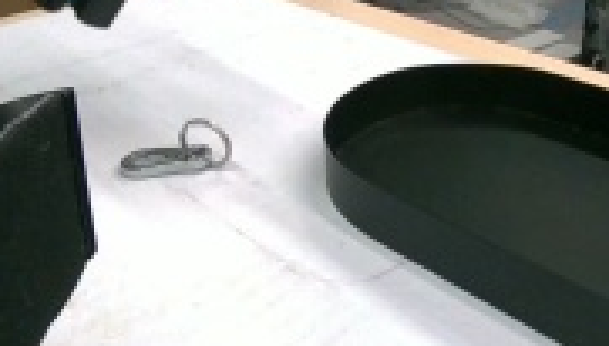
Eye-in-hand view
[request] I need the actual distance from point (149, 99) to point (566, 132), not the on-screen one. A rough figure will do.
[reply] 264 mm
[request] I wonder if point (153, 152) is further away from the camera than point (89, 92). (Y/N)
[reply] N
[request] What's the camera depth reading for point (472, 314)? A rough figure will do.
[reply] 291 mm
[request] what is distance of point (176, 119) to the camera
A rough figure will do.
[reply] 458 mm
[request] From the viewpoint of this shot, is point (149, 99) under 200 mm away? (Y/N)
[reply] N
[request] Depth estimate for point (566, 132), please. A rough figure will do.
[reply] 404 mm
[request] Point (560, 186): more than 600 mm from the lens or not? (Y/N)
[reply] N
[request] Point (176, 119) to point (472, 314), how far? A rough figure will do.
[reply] 238 mm
